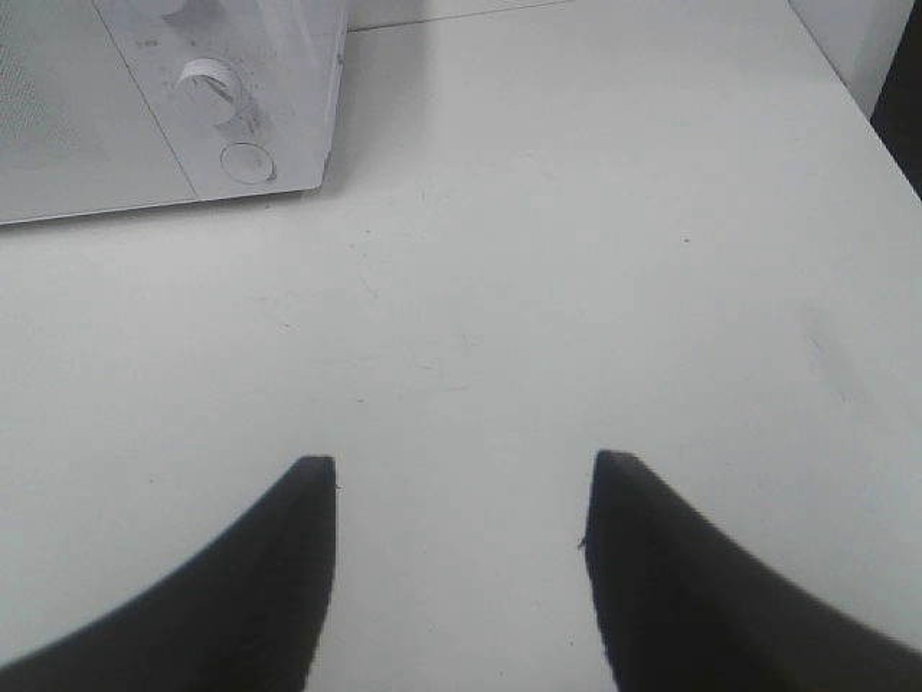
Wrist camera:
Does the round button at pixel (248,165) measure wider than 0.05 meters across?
No
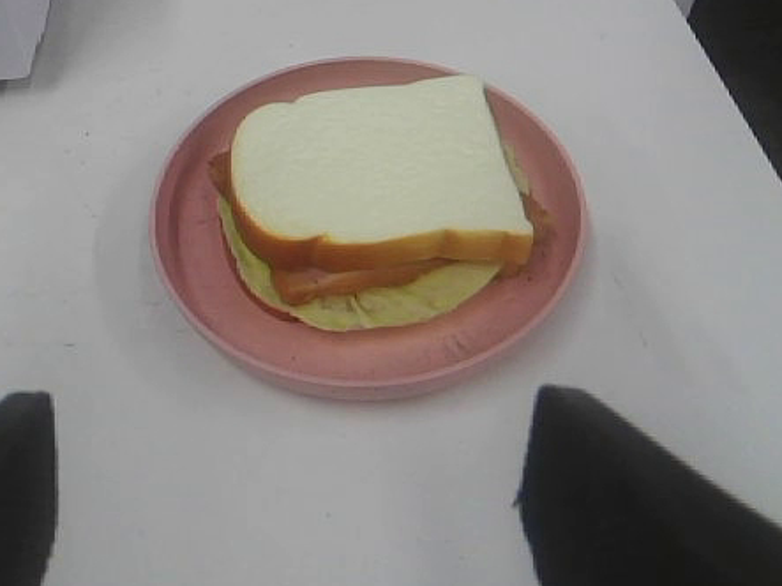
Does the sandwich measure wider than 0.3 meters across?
No
